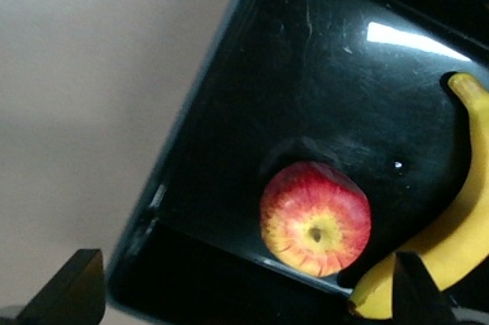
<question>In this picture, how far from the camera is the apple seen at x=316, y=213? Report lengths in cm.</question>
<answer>~30.0 cm</answer>
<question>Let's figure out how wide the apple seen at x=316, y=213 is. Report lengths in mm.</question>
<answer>~74 mm</answer>
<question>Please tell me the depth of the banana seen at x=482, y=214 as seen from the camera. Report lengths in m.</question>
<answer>~0.335 m</answer>
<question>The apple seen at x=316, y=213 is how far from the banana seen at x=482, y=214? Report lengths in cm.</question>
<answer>~12.2 cm</answer>
